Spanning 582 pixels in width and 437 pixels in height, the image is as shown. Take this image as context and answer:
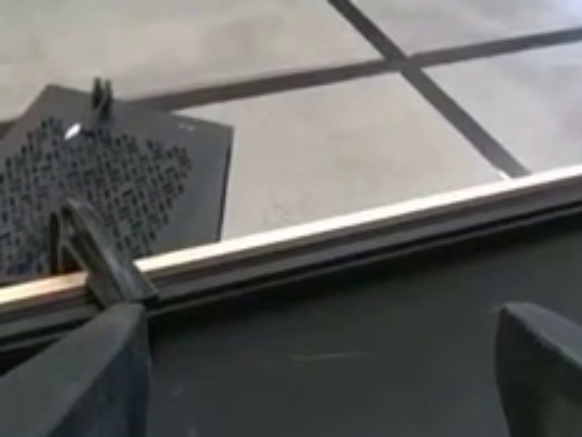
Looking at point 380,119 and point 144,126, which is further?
point 380,119

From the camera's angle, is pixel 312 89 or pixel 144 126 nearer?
pixel 144 126

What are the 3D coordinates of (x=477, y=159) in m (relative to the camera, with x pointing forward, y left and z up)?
(2.065, -0.465, 0.149)

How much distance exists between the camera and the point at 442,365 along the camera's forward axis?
40.7 centimetres

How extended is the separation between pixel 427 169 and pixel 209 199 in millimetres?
1182

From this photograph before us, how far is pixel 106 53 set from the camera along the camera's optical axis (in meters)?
2.252

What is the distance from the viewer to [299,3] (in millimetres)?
2631

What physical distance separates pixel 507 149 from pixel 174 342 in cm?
181.8

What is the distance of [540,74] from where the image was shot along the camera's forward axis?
2.437 m

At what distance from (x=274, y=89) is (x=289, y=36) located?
1.066ft

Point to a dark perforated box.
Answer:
[53, 197]

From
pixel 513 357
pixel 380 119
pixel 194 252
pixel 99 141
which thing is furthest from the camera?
pixel 380 119

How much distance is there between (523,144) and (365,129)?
410mm

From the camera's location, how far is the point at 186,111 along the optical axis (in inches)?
80.97

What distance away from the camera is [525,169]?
2.031 meters

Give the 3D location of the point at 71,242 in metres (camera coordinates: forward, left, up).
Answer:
(0.392, 0.108, -0.012)

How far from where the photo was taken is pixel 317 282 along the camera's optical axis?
43.5 centimetres

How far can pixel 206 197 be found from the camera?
0.897 m
